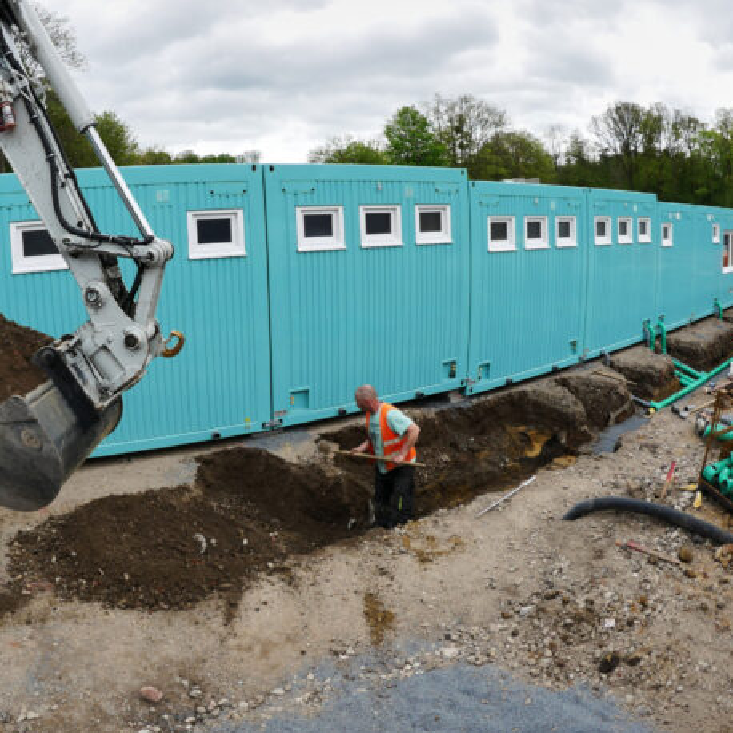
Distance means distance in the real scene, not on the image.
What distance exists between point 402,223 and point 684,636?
5.82 meters

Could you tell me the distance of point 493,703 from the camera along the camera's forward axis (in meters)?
5.37

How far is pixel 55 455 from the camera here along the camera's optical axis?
13.5 ft

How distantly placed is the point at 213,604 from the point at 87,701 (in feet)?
4.52

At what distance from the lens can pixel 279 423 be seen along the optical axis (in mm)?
9071

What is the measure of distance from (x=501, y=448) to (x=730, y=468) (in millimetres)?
3318

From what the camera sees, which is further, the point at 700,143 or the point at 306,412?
the point at 700,143

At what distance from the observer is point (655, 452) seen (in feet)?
35.7

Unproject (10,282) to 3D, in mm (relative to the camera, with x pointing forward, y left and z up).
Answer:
(7526, 3651, 859)

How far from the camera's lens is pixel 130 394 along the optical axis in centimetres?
811

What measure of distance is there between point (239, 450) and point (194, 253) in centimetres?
227

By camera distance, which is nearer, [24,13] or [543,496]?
[24,13]

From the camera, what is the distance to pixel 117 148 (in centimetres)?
2793

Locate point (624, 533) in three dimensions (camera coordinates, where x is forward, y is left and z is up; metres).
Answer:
(7.60, -2.51, -1.62)

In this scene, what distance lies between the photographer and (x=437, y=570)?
23.3 ft

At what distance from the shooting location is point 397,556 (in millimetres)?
7312

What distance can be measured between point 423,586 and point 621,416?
742cm

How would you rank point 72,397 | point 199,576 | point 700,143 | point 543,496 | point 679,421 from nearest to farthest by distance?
point 72,397
point 199,576
point 543,496
point 679,421
point 700,143

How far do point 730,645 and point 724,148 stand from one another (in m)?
45.0

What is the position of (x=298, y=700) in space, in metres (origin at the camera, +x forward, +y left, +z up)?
(5.41, 0.48, -2.33)

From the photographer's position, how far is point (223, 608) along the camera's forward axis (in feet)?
20.7

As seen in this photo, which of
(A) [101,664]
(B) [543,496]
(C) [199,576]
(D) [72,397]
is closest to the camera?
(D) [72,397]

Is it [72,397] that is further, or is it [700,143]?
[700,143]
